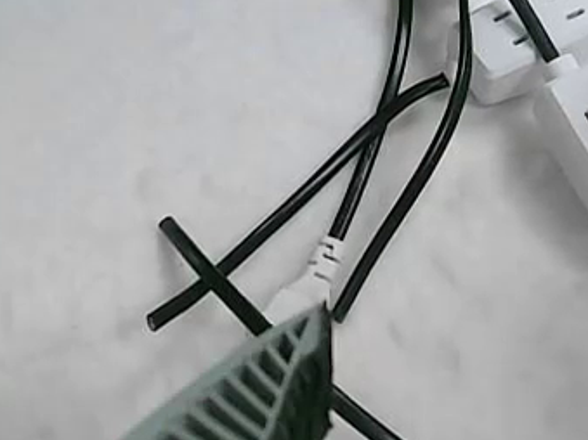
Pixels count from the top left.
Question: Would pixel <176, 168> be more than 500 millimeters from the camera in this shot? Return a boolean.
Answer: false

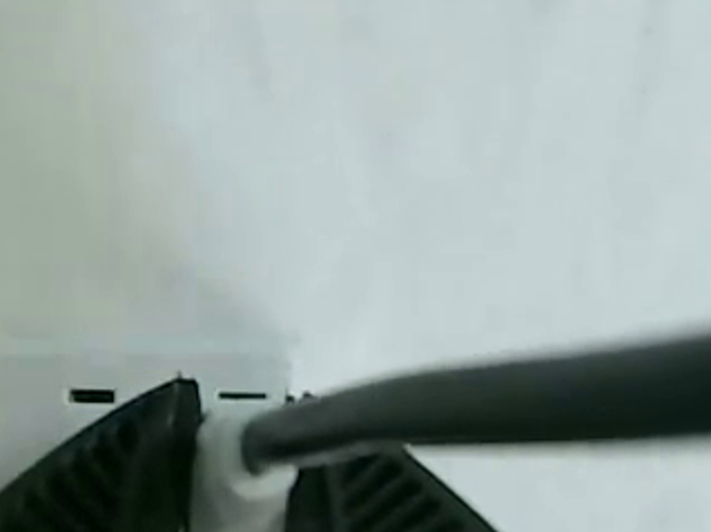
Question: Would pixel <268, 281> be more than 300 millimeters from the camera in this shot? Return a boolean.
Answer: false

